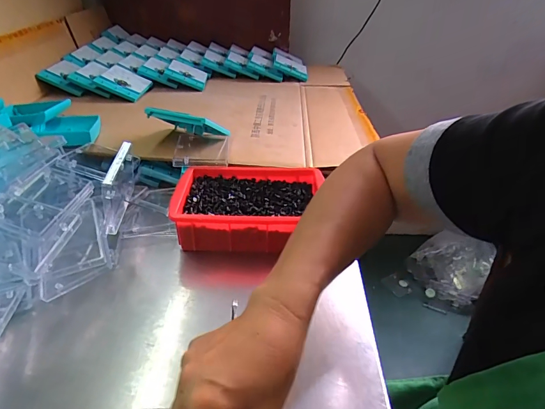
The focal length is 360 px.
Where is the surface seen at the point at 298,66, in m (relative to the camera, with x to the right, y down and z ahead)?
(0.070, -0.387, 1.017)

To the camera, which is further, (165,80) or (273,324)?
(165,80)

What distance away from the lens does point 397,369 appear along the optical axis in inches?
44.62

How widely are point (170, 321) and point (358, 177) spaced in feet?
0.80

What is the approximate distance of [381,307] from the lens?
1.29 meters

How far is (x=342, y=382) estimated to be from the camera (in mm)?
332

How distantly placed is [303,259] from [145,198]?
354mm

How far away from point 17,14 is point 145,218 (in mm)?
778

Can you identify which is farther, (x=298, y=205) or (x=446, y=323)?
(x=446, y=323)

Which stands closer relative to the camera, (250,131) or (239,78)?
(250,131)

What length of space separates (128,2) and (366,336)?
1089mm

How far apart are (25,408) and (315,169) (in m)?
0.44

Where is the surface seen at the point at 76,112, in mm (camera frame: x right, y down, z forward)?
(-395, -186, 695)

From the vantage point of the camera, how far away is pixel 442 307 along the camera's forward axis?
138.3 cm

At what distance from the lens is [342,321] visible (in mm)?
386

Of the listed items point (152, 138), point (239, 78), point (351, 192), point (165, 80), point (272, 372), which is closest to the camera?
point (272, 372)

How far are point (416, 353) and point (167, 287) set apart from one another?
101.8 centimetres

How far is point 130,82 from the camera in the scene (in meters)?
0.78

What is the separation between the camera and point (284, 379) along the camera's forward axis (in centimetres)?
23.9

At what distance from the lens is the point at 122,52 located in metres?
0.93

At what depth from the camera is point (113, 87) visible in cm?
73.5

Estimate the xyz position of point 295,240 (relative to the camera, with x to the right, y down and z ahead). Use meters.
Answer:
(0.020, 0.032, 0.319)

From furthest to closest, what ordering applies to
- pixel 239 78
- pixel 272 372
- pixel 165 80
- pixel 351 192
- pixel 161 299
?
pixel 239 78 > pixel 165 80 > pixel 161 299 > pixel 351 192 > pixel 272 372
